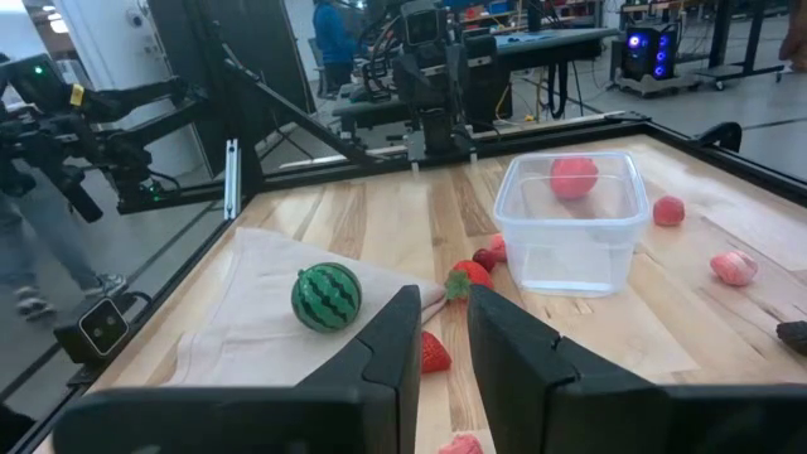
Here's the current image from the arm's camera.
- From the camera's viewpoint, should the green striped ball be moved right or left to close the sideways gap to the red berry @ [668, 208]?
A. left
B. right
- B
- To slide the green striped ball horizontally in the image until it touches the red berry, which way does the green striped ball move, right or left?
A. right
B. left
- A
